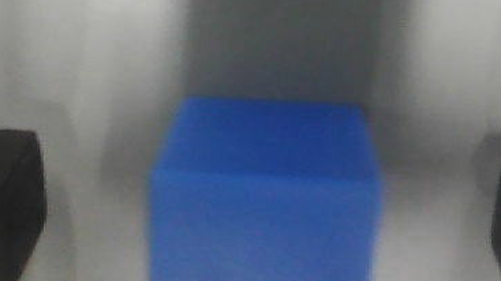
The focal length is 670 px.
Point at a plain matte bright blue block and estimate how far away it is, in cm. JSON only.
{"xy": [266, 187], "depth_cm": 9.9}
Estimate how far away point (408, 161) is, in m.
0.138
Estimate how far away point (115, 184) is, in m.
0.139
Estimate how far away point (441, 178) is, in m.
0.139
